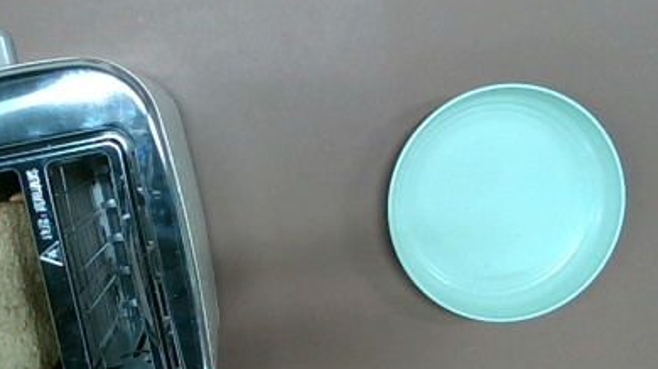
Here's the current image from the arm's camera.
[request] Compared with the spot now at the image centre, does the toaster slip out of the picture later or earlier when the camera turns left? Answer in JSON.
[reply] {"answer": "later"}
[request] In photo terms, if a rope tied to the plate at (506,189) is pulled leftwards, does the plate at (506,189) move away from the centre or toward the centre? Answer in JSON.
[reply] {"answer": "toward the centre"}
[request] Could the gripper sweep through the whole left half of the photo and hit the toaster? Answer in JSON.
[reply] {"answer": "yes"}
